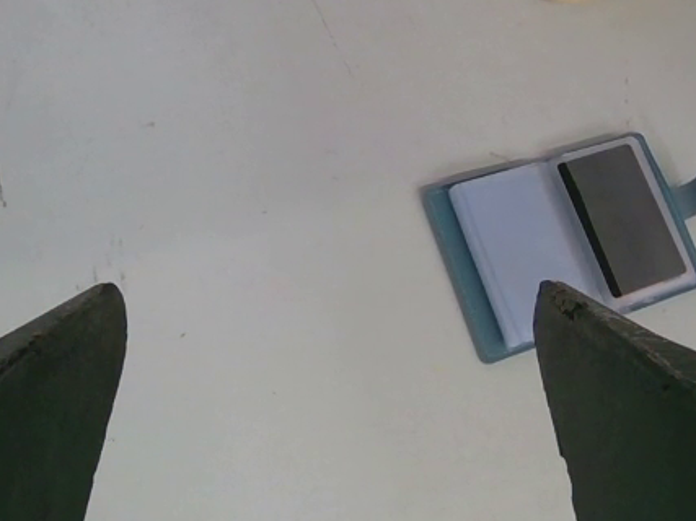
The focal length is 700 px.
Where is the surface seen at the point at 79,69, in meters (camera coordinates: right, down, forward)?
(-0.152, -0.108, 0.384)

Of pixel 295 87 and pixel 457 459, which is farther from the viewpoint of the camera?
pixel 295 87

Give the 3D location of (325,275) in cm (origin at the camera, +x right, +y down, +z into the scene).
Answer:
(-1.3, 0.8, 38.7)

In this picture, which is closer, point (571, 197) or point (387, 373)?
point (387, 373)

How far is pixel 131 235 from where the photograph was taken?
370 millimetres

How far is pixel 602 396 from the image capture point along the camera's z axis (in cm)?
11.3

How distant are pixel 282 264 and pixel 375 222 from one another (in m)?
0.059

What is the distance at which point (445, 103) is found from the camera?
42.7 centimetres

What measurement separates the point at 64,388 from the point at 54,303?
0.856 feet

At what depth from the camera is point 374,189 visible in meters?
0.404

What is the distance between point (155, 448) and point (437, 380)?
0.151 meters

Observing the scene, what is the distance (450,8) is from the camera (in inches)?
17.45

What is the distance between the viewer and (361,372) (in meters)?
0.379

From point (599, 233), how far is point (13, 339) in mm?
365

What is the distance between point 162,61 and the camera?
396mm

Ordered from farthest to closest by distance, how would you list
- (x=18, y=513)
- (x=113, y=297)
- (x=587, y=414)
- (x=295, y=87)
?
(x=295, y=87), (x=113, y=297), (x=587, y=414), (x=18, y=513)

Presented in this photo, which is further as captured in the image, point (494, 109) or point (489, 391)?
point (494, 109)

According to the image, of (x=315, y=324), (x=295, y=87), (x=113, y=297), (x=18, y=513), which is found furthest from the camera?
(x=295, y=87)

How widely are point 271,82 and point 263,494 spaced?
0.745 feet

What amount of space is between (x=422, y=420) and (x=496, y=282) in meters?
0.086

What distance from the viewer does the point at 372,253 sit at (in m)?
0.396

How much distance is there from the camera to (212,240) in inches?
14.90

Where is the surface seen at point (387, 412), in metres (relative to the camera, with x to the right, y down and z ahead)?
(0.021, 0.080, 0.377)
